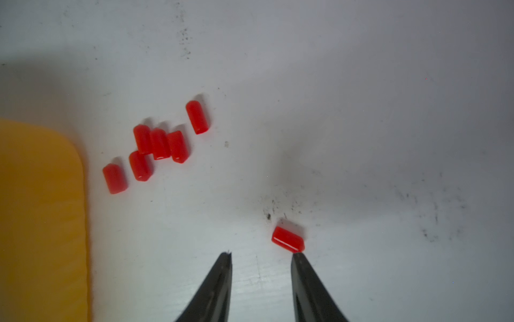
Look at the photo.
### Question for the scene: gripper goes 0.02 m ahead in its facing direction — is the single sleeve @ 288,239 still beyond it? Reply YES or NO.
YES.

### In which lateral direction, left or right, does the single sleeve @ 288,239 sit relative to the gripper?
Right!

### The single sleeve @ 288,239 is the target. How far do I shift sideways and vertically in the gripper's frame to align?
Right 0.022 m, then down 0.022 m.

